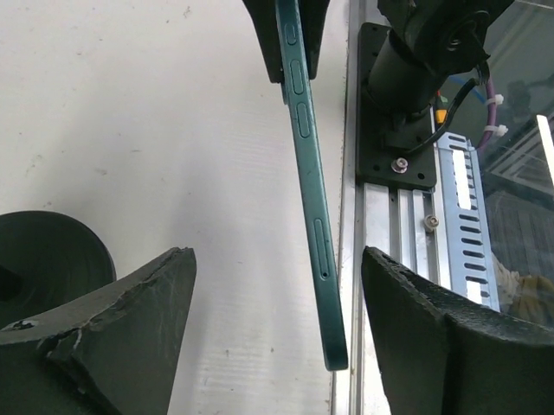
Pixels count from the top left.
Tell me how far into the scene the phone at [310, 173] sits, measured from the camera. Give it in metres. Around 0.120m.
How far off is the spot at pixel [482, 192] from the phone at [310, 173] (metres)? Around 0.276m.
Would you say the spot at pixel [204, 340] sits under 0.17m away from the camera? No.
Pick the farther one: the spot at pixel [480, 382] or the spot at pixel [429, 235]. I think the spot at pixel [429, 235].
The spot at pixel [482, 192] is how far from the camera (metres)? About 0.334m.
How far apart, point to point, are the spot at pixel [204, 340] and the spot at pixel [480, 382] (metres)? Straight line: 0.206m.
